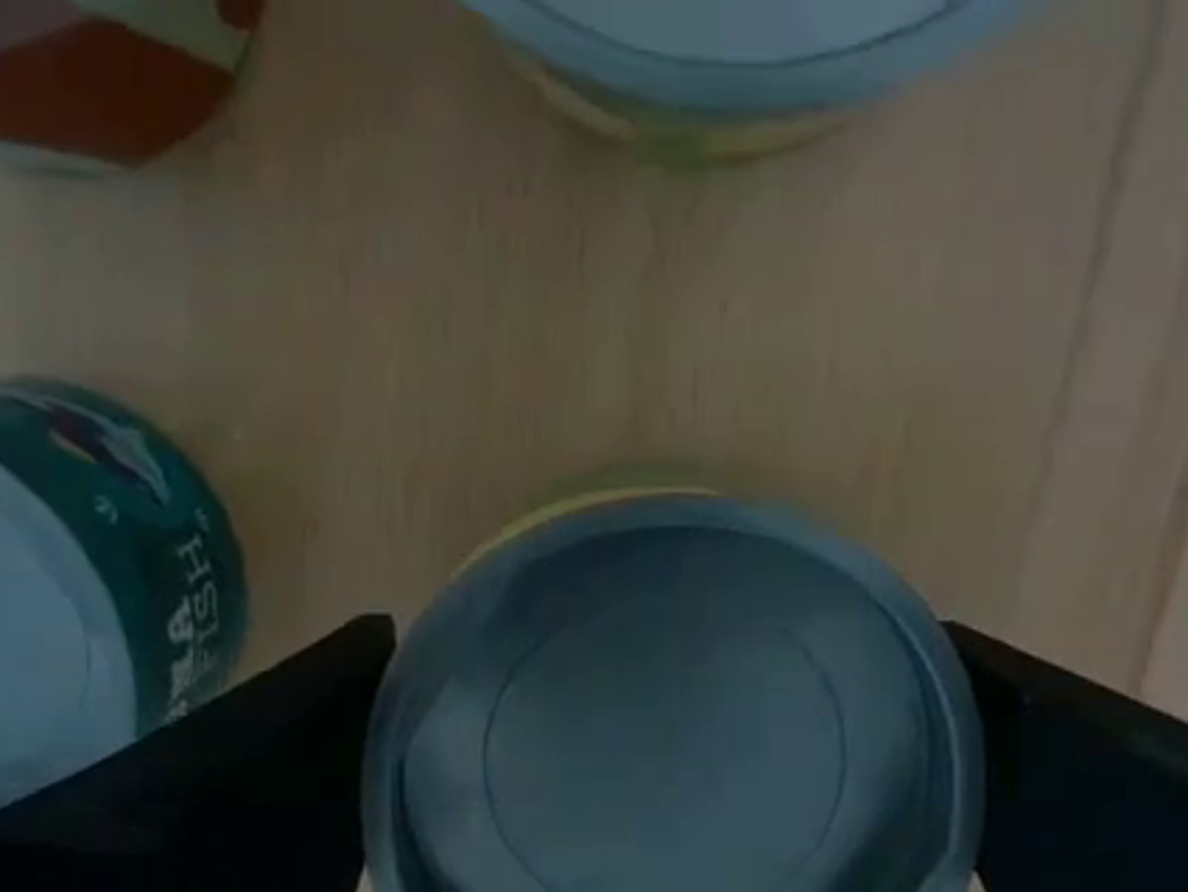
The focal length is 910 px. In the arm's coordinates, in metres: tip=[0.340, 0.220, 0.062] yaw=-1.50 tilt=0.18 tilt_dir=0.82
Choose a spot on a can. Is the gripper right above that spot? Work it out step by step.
Can: at (669, 742)
Spot straight below the gripper: (679, 669)
Error right in the image ≈ 0.000 m
Error up in the image ≈ -0.004 m
Image right, in the arm's axes = (cos(yaw), sin(yaw)) = (cos(-1.50), sin(-1.50)) = (0.071, -0.997)
Image up, in the arm's axes = (-sin(yaw), cos(yaw)) = (0.997, 0.071)
Move = error right · image right + error up · image up = 0.000 · (0.071, -0.997) + (-0.004) · (0.997, 0.071) = (-0.004, 0.000) m
New position = tip + move = (0.340, 0.220) + (-0.004, 0.000) = (0.336, 0.220) m
Distance to move = √((-0.004)² + 0.000²) = 0.004 m
Lined up (within 0.02 m)? 0.004 < 0.02, so yes
